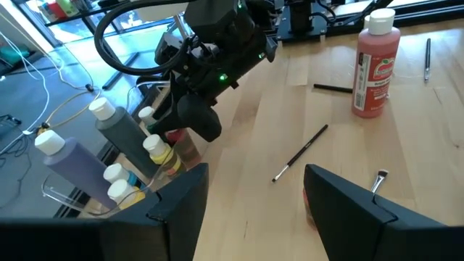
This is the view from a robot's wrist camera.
wrist frame vert delta from the gripper axis to the bottle near (379, 37) - up 3in
the bottle near (379, 37) horizontal side vs hand - right
forward reach from the fingertips to the white cap near (48, 142) - 7in
